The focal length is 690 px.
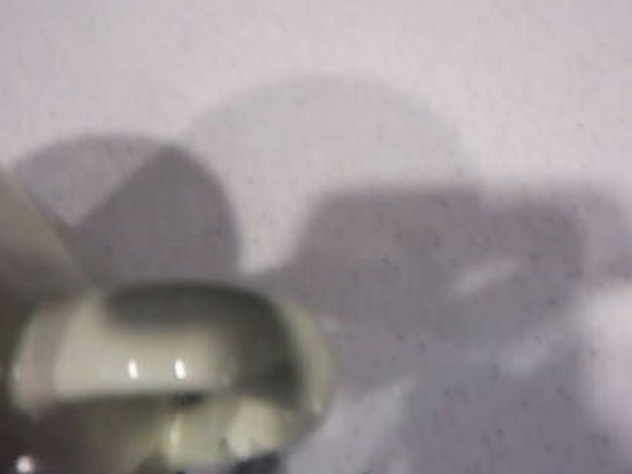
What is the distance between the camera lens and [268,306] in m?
0.088

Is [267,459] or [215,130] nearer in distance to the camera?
[267,459]

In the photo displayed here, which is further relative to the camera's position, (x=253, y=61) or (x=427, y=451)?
(x=253, y=61)

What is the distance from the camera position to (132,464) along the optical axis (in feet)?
0.414

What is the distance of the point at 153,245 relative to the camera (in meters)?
0.184

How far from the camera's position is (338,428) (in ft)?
0.498

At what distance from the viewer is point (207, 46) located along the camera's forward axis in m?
0.214

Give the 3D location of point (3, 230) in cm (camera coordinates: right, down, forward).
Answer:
(-4.2, -0.1, 9.5)

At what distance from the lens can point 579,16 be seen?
7.45 inches

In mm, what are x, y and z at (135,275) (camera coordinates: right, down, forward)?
(-47, 10, 182)

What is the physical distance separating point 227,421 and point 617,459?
3.04 inches

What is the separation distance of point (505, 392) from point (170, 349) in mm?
90

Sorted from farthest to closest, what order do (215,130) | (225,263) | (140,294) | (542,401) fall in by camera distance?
(215,130)
(225,263)
(542,401)
(140,294)

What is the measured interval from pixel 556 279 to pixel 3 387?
116 millimetres

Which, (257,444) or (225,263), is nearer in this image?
(257,444)

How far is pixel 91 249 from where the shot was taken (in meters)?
0.183

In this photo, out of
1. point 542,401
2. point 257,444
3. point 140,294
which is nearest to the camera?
point 140,294

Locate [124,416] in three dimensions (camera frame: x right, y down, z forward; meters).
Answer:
(-0.032, 0.030, 0.118)

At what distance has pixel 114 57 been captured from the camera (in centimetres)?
22.1

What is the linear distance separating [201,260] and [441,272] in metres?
0.061

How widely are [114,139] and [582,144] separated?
0.424ft

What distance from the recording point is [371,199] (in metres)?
0.177
